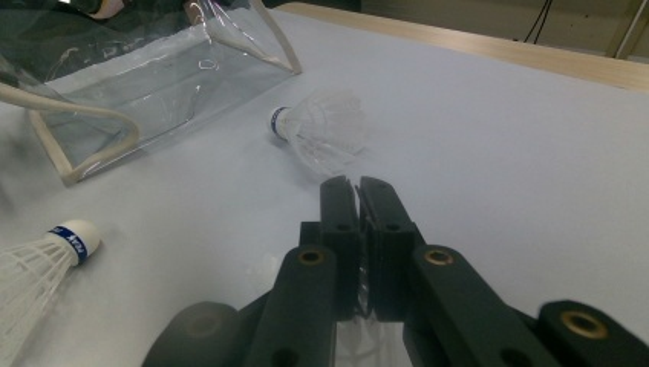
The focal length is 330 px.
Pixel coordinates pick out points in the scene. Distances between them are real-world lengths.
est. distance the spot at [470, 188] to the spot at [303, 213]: 11.1 centimetres.
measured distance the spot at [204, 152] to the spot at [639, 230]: 29.8 centimetres.
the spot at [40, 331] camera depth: 18.1 centimetres.
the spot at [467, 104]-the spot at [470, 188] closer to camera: The spot at [470, 188].
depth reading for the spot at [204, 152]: 28.4 centimetres.
